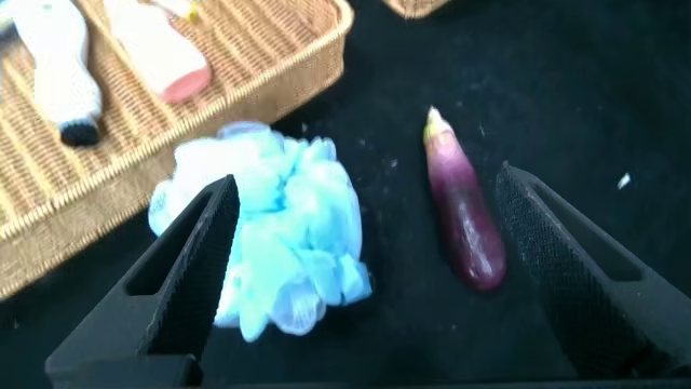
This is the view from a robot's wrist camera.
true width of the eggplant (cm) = 3.9
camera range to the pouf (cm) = 19.0
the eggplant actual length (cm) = 17.2
